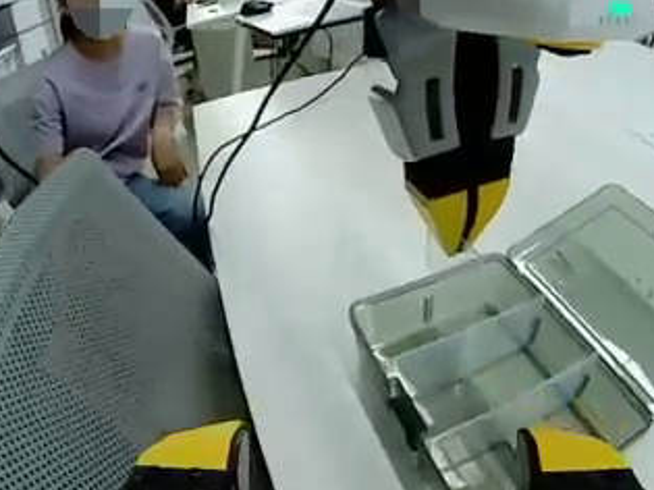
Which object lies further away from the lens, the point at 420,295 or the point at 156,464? The point at 420,295
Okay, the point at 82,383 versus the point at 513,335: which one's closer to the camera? The point at 82,383
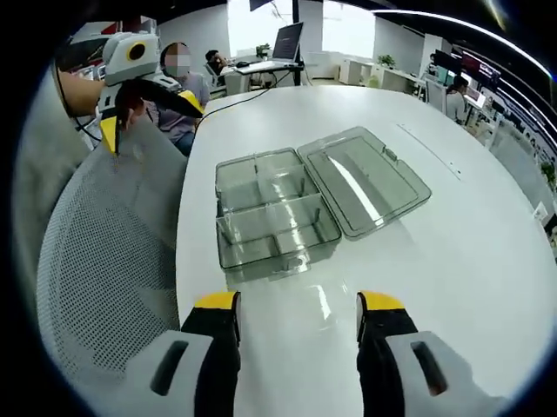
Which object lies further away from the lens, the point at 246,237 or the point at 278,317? The point at 246,237
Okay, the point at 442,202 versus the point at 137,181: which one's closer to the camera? The point at 137,181
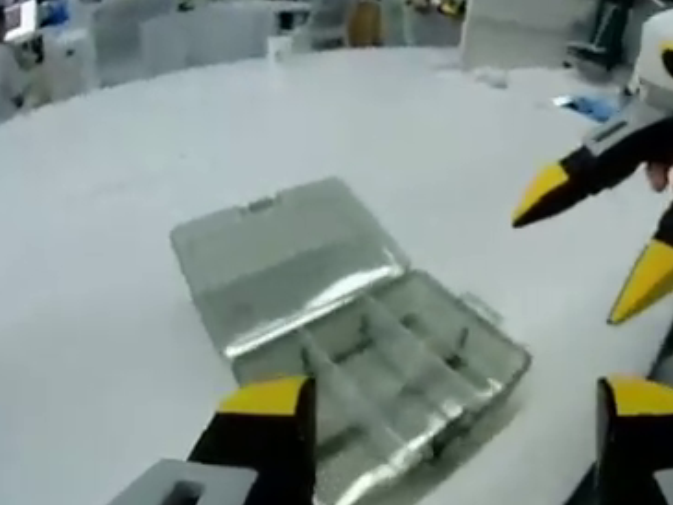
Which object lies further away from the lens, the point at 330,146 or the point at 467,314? The point at 330,146
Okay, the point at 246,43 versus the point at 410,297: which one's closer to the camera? The point at 410,297
